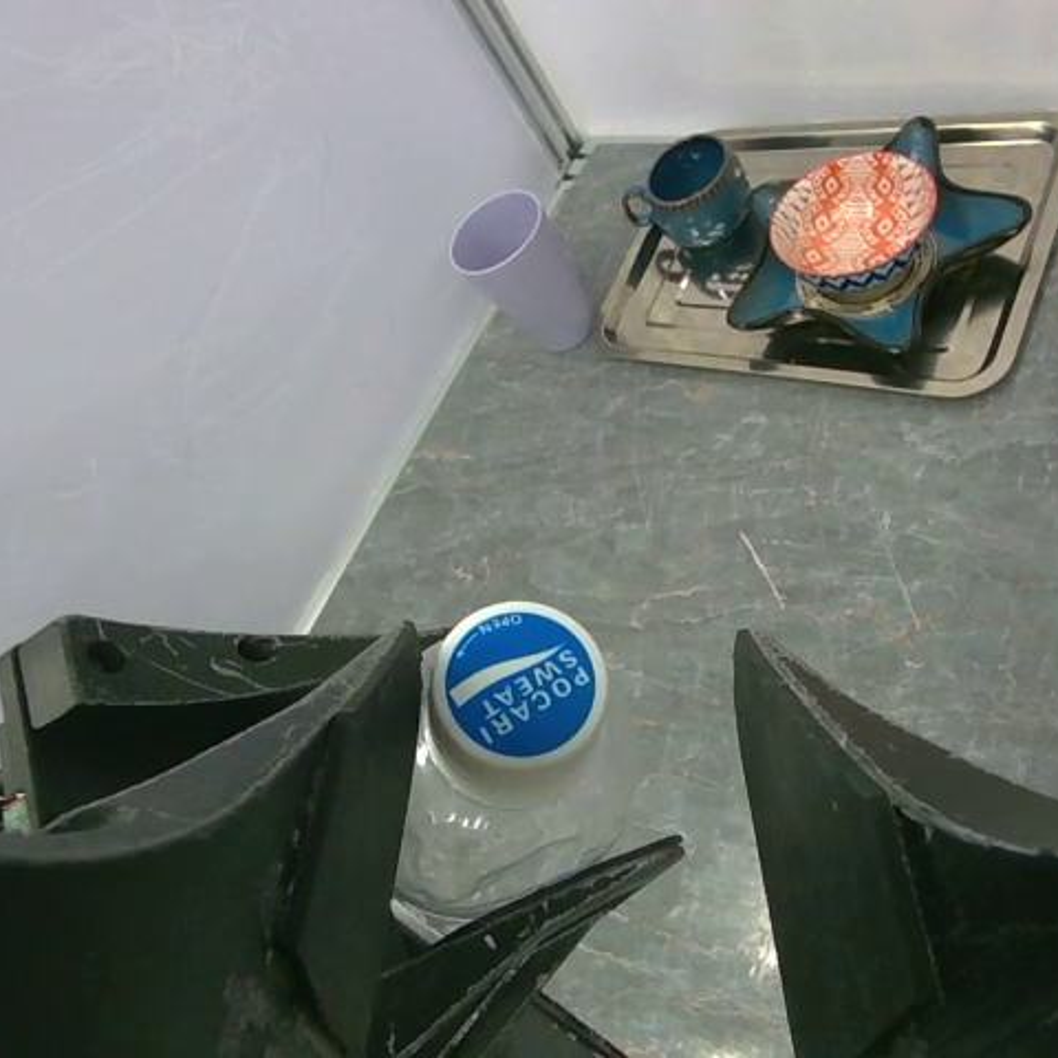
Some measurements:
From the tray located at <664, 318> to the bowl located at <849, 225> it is 7 inches.
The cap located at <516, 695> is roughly 1 inch across.
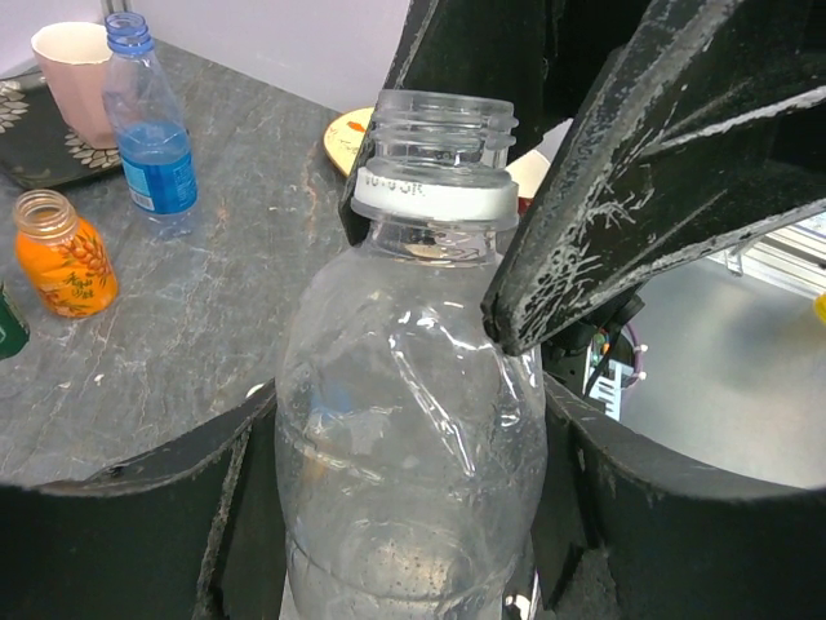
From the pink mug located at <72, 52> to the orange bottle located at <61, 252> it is 10 inches.
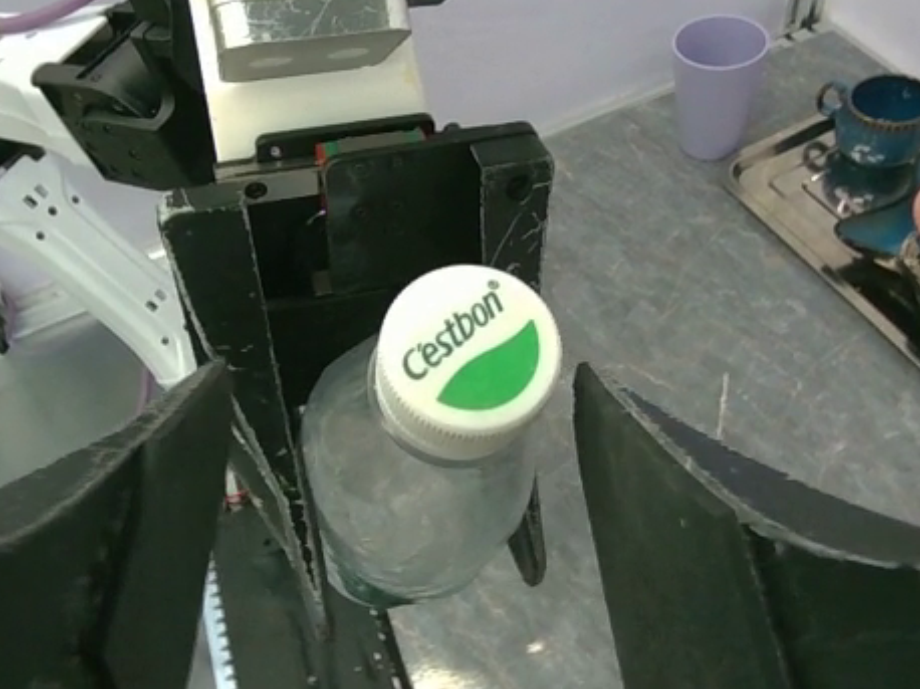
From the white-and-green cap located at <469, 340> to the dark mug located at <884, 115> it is 31 inches.
